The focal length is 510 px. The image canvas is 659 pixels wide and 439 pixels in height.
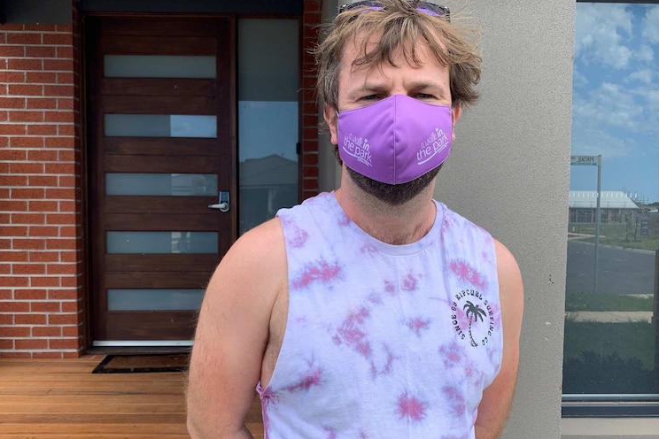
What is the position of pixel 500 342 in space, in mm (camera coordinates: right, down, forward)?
(357, 256, 1080)

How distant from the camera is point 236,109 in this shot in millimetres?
4021

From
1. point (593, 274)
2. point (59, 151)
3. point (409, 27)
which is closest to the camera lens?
point (409, 27)

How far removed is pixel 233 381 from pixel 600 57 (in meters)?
2.48

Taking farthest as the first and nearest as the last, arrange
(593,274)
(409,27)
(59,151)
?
(59,151), (593,274), (409,27)

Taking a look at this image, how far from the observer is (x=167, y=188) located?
4.05m

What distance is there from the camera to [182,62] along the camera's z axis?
4.00 m

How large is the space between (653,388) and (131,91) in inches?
154

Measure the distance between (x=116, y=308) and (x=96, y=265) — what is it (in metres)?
0.38

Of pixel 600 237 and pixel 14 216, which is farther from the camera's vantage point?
pixel 14 216

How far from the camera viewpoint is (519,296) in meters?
1.17

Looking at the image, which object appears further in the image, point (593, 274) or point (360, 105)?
point (593, 274)

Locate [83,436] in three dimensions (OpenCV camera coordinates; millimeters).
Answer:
(-1273, 1125, 2647)

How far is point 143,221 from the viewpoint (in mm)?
4057

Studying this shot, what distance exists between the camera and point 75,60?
12.3ft

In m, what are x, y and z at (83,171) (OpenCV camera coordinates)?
(-1.90, -0.37, 3.92)

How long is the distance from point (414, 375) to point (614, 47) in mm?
2322

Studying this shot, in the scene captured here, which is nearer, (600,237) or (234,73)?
(600,237)

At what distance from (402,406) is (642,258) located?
7.06ft

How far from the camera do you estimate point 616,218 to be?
2604mm

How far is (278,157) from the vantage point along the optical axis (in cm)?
412

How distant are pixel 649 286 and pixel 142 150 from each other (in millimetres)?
3491

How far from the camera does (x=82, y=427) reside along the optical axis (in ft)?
9.00
